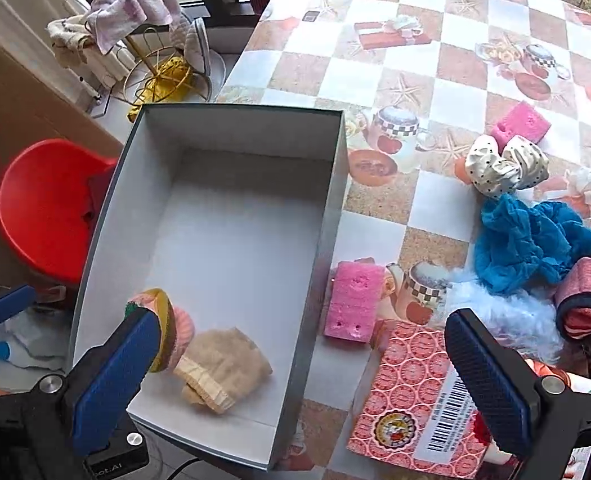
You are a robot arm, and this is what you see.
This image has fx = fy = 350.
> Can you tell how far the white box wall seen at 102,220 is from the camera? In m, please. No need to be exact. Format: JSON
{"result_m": 0.29}
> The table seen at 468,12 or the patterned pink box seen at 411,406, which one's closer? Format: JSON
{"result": "patterned pink box"}
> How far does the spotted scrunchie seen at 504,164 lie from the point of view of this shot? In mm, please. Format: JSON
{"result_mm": 263}
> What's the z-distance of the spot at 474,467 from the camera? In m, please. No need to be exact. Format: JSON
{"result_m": 0.14}
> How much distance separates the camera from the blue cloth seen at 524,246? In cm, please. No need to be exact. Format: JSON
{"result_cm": 25}
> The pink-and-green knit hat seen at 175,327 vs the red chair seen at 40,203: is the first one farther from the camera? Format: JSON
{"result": false}
